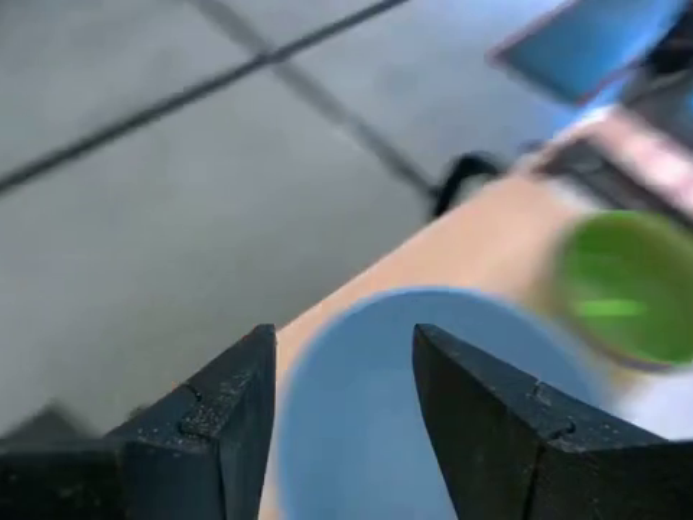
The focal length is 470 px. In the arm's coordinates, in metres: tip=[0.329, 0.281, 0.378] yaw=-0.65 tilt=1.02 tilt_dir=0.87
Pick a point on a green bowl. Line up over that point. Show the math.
Green bowl: pixel (640, 276)
Where the gripper would land: (306, 475)
Error right in the image: about 0.266 m
Error up in the image: about 0.163 m
Image right, in the arm's axes = (cos(yaw), sin(yaw)) = (cos(-0.65), sin(-0.65)) = (0.796, -0.605)
Image up, in the arm's axes = (-sin(yaw), cos(yaw)) = (0.605, 0.796)
Move = error right * image right + error up * image up = 0.266 * (0.796, -0.605) + 0.163 * (0.605, 0.796) = (0.310, -0.031) m
Goal = tip + move = (0.329, 0.281) + (0.310, -0.031) = (0.639, 0.250) m
Length of the move = sqrt(0.310^2 + (-0.031)^2) = 0.312 m
Lined up already (within 0.02 m)? 0.312 >= 0.02, so no
